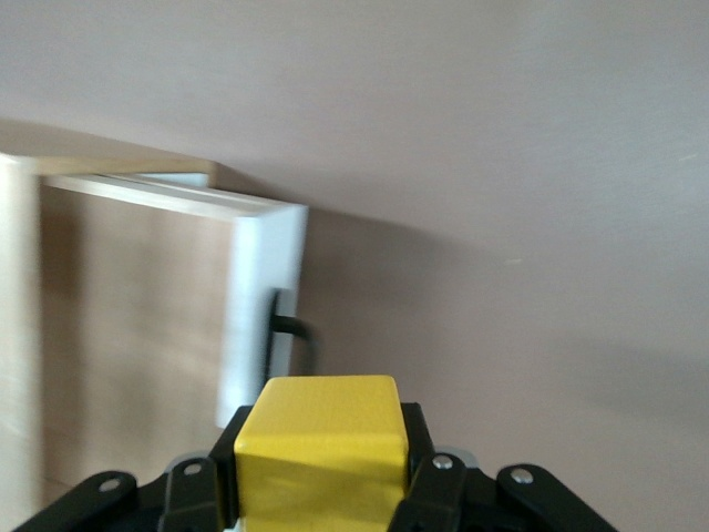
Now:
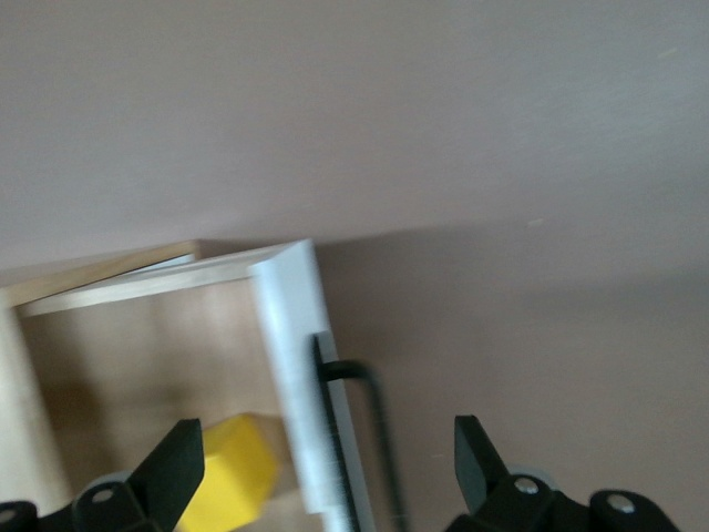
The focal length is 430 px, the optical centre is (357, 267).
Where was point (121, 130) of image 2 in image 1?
[181, 36]
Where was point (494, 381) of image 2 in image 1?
[424, 381]
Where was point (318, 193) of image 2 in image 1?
[335, 162]
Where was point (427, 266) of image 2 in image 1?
[405, 262]
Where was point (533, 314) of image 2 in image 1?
[479, 337]
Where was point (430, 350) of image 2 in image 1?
[380, 334]
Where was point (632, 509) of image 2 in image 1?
on the gripper
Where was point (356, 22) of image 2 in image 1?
[424, 20]
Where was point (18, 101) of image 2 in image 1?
out of view
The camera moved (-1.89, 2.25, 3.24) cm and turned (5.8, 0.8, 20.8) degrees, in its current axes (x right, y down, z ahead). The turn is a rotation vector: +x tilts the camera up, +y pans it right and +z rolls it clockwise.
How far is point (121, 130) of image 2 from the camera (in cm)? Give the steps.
In image 1: (181, 36)
Lens distortion: small
With the camera's turn undone = (181, 36) rotated by (-5.8, -0.8, -20.8) degrees = (120, 162)
Disparity in y = 162 - 130 = 32 px
Pixels from centre = 162 - 267 = -105 px
Depth = (focal length · move down - pixels from centre · move ahead) / disparity = (430 · 2.25 - (-105) · 3.24) / 32 = (967.5 - (-340.2)) / 32 = 1307.7 / 32 = 40.9 cm
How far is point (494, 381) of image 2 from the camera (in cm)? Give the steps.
In image 1: (424, 381)
Lens distortion: small
With the camera's turn undone = (424, 381) rotated by (-5.8, -0.8, -20.8) degrees = (465, 396)
Disparity in x = 465 - 494 = -29 px
Pixels from centre = 465 - 357 = 108 px
Depth = (focal length · move right - pixels from centre · move ahead) / disparity = (430 · (-1.89) - 108 · 3.24) / (-29) = (-812.7 - 349.92) / (-29) = -1162.62 / (-29) = 40.1 cm
